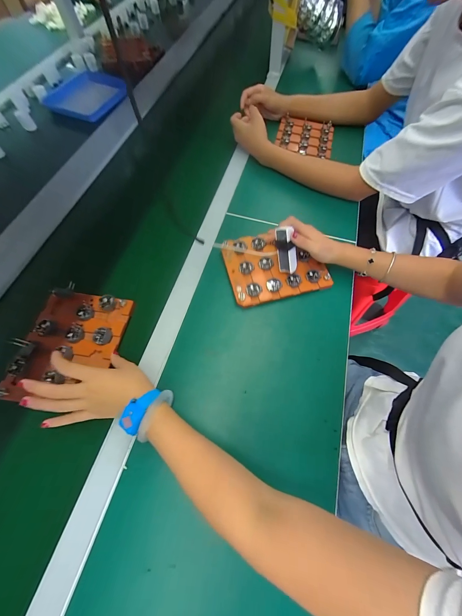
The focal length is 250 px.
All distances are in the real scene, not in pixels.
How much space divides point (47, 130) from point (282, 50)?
79.5cm

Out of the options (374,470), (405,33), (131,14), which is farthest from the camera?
(131,14)

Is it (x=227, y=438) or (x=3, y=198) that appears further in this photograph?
(x=3, y=198)

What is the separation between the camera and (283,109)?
665mm

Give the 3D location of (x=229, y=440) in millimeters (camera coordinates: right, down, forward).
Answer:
(3, 194, 360)

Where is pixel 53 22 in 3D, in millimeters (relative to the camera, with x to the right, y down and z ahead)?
(-606, -998, 945)

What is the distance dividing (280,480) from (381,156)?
0.604m

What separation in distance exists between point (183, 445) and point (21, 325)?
1.592ft

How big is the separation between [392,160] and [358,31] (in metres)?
0.588

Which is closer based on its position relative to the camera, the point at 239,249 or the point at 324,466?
the point at 324,466

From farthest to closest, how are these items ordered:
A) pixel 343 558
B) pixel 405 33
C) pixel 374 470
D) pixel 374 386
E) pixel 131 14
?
1. pixel 131 14
2. pixel 405 33
3. pixel 374 386
4. pixel 374 470
5. pixel 343 558

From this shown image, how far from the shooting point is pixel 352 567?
0.161 metres

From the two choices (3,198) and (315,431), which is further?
(3,198)

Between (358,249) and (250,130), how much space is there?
0.401m

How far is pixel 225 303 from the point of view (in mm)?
463

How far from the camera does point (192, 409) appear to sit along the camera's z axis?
368 millimetres

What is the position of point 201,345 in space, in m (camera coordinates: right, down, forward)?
(-0.044, 0.065, 0.426)

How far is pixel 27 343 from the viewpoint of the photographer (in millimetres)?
426

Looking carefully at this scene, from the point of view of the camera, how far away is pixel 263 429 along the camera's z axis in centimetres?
37.2

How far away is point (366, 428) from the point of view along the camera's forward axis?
0.373 meters

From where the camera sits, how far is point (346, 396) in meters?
0.482

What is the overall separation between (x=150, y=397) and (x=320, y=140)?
0.731 metres

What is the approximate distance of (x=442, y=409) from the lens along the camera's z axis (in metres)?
0.214
